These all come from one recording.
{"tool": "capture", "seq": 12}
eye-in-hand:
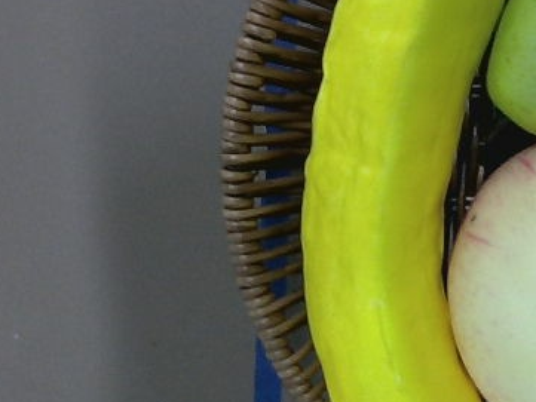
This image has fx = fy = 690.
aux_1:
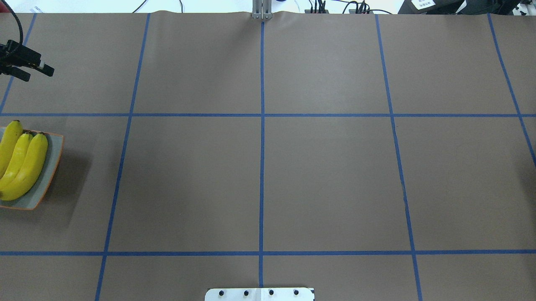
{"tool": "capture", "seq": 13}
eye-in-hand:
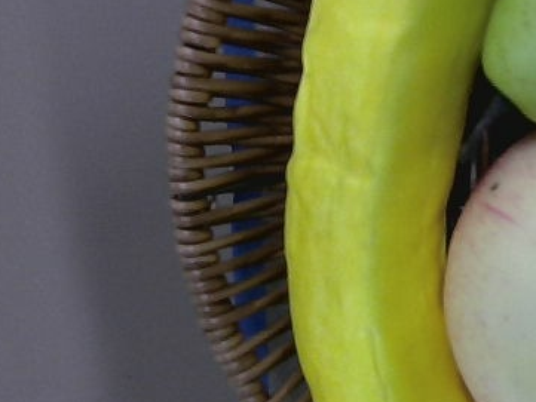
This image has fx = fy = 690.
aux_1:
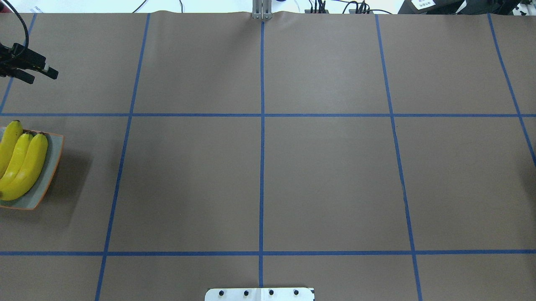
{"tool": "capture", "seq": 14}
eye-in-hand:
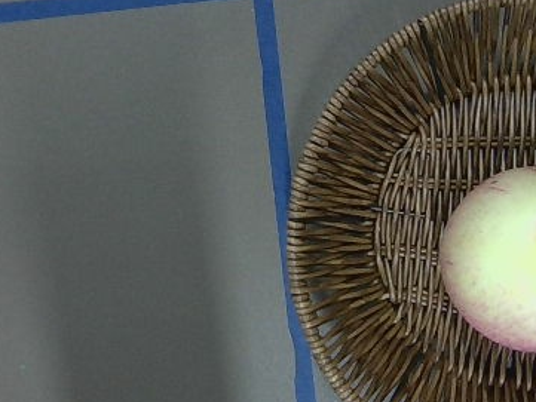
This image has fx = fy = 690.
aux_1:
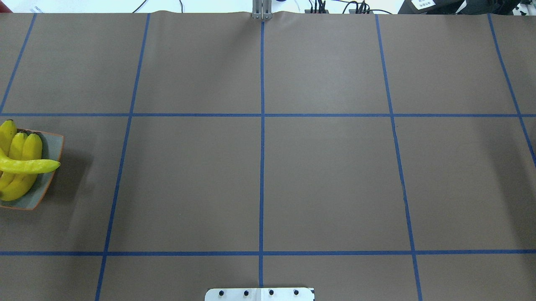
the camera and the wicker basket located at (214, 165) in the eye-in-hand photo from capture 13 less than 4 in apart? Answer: no
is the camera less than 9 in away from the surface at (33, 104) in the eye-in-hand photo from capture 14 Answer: no
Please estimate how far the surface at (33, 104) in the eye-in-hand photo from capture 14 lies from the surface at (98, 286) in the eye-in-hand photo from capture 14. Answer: roughly 4.0 in
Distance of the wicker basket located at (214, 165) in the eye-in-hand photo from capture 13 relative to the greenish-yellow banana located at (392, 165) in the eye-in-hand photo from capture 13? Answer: roughly 2.2 in
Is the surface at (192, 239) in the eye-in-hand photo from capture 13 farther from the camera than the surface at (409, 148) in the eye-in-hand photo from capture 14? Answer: no
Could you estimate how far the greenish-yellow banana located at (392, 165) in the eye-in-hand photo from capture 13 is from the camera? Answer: roughly 5.1 in
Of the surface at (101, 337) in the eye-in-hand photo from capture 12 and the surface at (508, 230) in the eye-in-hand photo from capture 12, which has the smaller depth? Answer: the surface at (508, 230) in the eye-in-hand photo from capture 12
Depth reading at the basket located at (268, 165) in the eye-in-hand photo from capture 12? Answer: roughly 7.9 in
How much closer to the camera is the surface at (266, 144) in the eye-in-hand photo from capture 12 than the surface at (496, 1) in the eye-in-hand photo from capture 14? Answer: 4.1 in
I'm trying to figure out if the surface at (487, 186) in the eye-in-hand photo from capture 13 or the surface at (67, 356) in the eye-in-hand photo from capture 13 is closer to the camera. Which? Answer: the surface at (487, 186) in the eye-in-hand photo from capture 13
